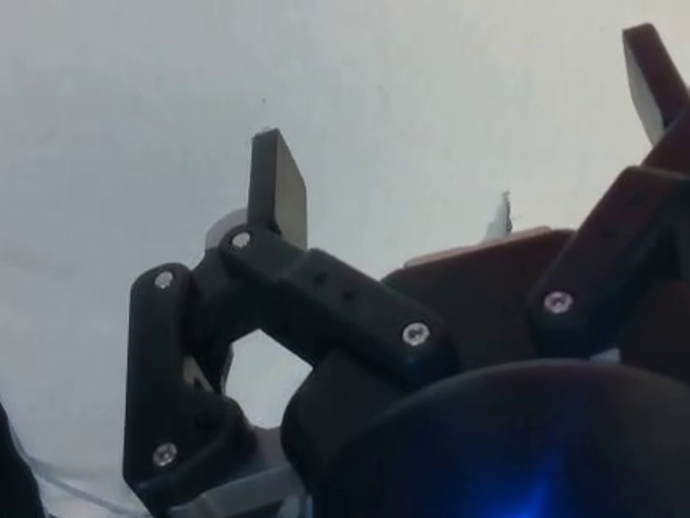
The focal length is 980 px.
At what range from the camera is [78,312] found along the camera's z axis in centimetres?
68.1

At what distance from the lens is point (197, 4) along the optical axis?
1.679 ft

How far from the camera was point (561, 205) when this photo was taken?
23.72 inches

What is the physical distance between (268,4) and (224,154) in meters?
0.104

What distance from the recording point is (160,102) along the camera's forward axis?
556 millimetres

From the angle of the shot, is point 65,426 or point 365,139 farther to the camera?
point 65,426

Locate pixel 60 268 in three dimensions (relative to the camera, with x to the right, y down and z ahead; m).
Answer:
(-0.189, 0.006, 0.652)

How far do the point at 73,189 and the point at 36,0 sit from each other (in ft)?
0.423

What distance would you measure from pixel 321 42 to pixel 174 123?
10.2 centimetres

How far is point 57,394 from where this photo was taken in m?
0.745

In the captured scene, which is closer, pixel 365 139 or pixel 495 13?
pixel 495 13

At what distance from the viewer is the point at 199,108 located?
55.8cm

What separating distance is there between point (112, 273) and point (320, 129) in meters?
0.186

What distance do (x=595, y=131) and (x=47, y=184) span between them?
329 millimetres

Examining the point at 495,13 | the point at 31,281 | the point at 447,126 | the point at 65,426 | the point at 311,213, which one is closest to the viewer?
the point at 495,13

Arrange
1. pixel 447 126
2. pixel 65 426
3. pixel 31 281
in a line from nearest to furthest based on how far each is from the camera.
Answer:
pixel 447 126 → pixel 31 281 → pixel 65 426

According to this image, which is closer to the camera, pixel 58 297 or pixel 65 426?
pixel 58 297

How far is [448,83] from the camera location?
1.780ft

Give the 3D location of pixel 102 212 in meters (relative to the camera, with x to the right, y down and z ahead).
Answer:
(-0.153, -0.029, 0.615)

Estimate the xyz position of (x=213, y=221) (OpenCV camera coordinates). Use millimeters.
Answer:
(-83, -23, 618)

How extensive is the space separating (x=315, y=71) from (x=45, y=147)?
17.0 cm

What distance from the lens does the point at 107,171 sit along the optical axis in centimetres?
59.2

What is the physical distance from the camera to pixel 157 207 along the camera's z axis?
611mm
